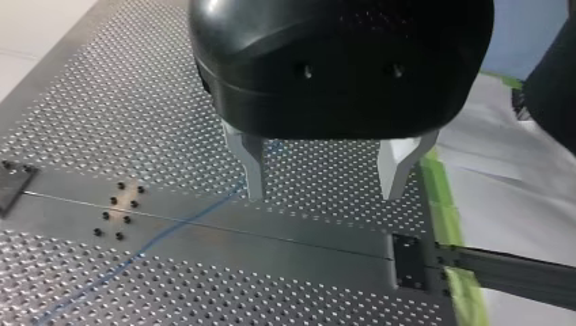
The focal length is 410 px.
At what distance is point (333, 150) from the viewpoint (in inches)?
32.13

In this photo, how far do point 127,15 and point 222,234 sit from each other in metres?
0.66

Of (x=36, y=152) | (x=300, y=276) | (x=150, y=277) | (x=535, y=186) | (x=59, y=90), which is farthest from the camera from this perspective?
(x=535, y=186)

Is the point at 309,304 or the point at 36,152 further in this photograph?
the point at 36,152

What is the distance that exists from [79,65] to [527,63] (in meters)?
1.23

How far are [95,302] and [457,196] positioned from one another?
0.64 meters

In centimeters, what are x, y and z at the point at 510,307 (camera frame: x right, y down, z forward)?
(34.4, 20.9, 65.6)

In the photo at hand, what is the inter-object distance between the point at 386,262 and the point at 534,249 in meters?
0.31

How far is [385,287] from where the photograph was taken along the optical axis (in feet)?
2.07

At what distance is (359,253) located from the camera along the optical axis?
66.1cm

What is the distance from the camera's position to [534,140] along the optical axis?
1.02 meters

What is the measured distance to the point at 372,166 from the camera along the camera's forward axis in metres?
0.81

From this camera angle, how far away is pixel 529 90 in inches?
44.28

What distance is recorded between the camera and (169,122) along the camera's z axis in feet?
2.53

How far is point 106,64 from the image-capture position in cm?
84.8

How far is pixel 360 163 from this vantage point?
2.646ft

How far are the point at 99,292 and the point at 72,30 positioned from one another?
2.098 feet

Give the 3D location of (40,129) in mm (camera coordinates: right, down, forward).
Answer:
(-423, -78, 694)

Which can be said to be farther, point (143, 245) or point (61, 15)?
point (61, 15)

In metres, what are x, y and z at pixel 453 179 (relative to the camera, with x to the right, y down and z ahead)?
(0.323, 0.008, 0.835)

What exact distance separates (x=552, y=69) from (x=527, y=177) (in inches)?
13.60

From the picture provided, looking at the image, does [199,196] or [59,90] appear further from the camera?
[59,90]

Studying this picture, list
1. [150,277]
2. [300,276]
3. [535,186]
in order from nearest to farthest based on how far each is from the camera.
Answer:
[150,277] < [300,276] < [535,186]
